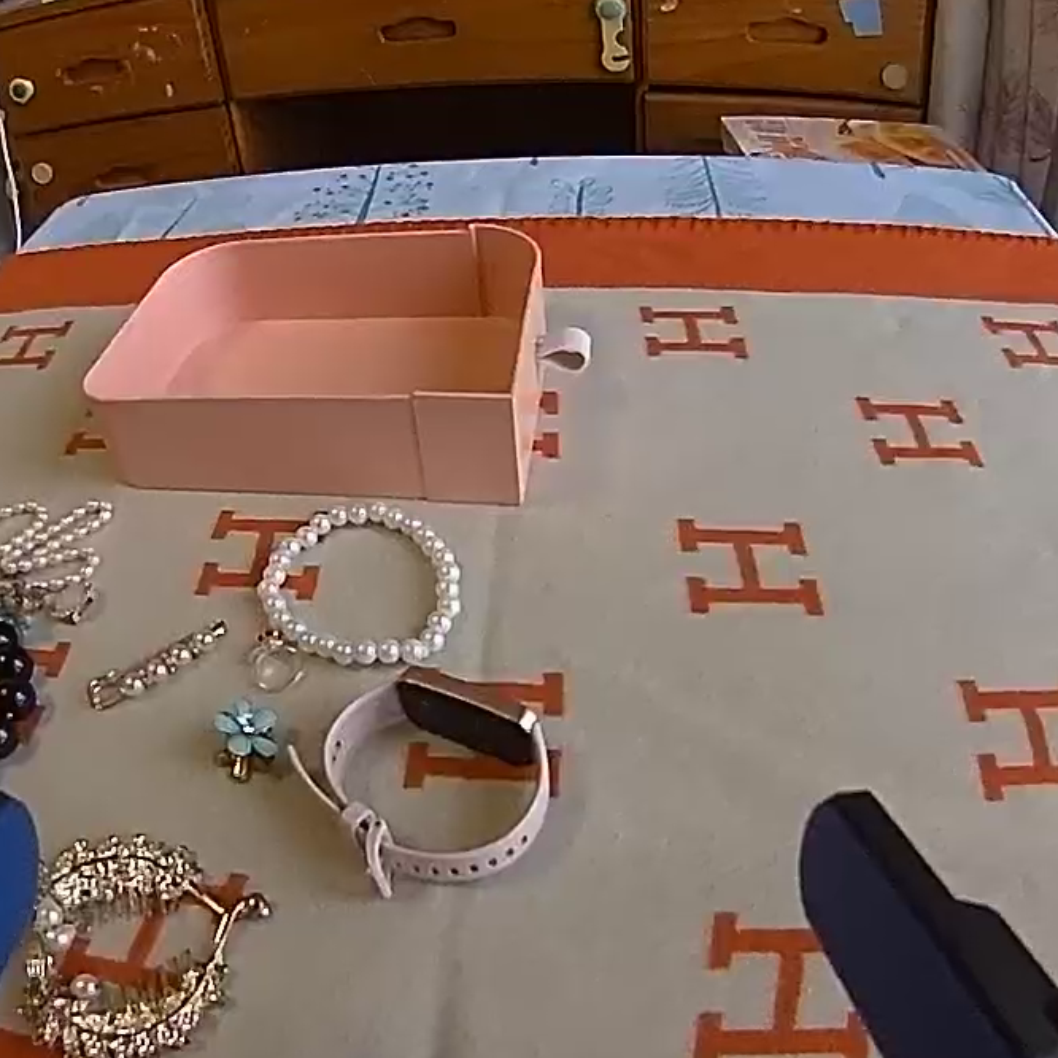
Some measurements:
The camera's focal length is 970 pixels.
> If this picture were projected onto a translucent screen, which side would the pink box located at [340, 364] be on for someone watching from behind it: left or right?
Right
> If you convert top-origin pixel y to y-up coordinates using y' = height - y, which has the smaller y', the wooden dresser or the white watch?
The white watch
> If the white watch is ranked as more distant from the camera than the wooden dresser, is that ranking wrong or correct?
Wrong
